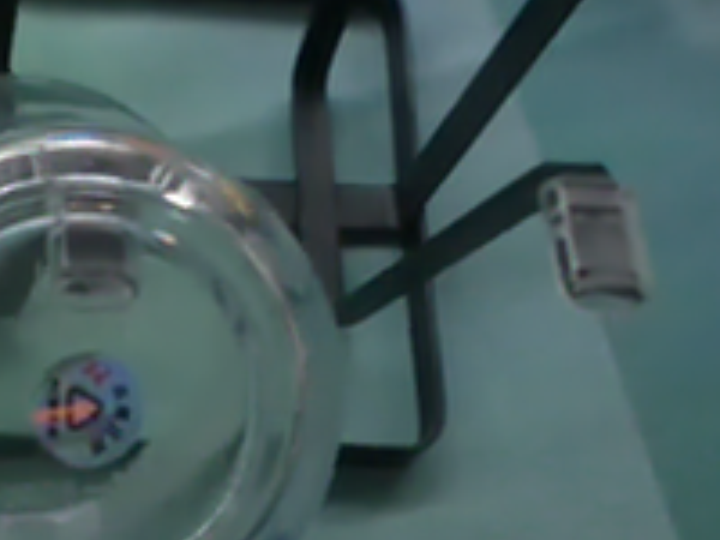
the spot at [595, 401] distance from the spot at [617, 221] (centimeters) ... 16
how much farther the spot at [711, 131] is than the spot at [365, 300] (centimeters) ... 8
Euclidean distance the spot at [95, 423] to the spot at [711, 131] (centimeters) ... 25
the spot at [567, 426] vs the spot at [95, 423] nearer ... spot at [95, 423]
the spot at [595, 401] z-depth (centimeters) ... 39
straight-line distance the spot at [365, 300] to the spot at [567, 426] (centimeters) ... 7
camera range to the spot at [387, 221] (centimeters) ... 39
